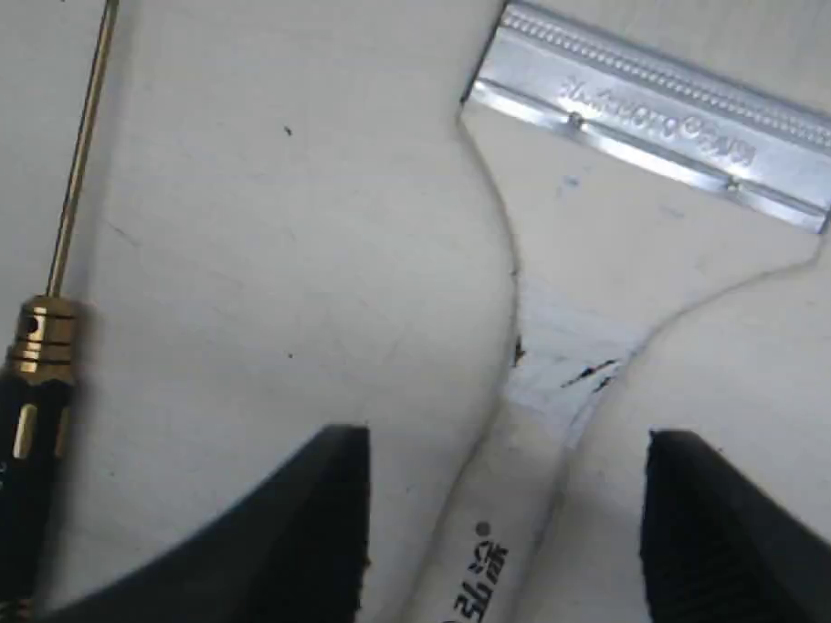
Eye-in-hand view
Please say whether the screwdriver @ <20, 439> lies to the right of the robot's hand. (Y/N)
N.
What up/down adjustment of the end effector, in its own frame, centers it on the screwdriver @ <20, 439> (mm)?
It's 28mm down.
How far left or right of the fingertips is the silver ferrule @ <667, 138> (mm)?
I'd say 39mm right.
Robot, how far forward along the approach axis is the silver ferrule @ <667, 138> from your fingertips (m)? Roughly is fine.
About 0.10m, forward only.
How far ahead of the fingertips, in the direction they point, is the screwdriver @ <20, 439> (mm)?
Something like 60mm.
